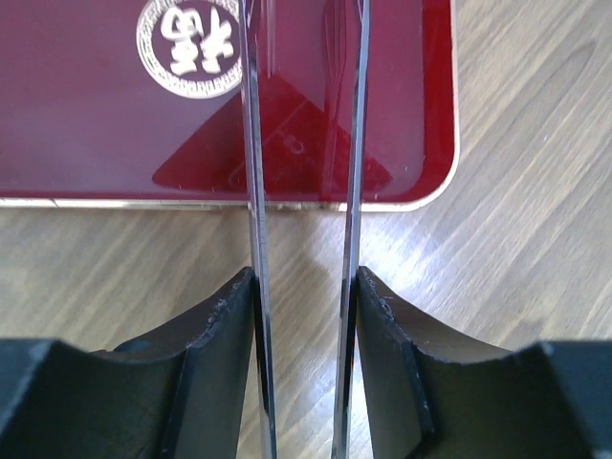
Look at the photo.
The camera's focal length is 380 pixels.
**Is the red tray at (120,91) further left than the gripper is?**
yep

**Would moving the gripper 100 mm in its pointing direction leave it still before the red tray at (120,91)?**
nope

